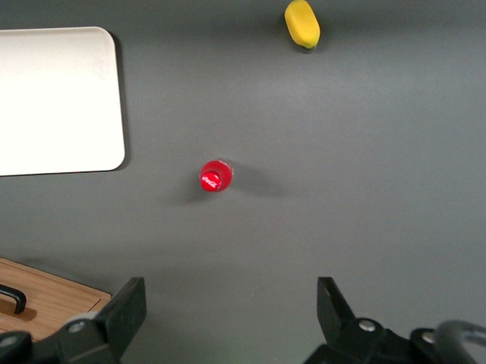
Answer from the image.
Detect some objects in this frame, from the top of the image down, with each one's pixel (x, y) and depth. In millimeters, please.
1. yellow mango: [302, 24], 508 mm
2. white tray: [60, 108], 549 mm
3. red bottle: [216, 175], 407 mm
4. wooden box: [52, 300], 530 mm

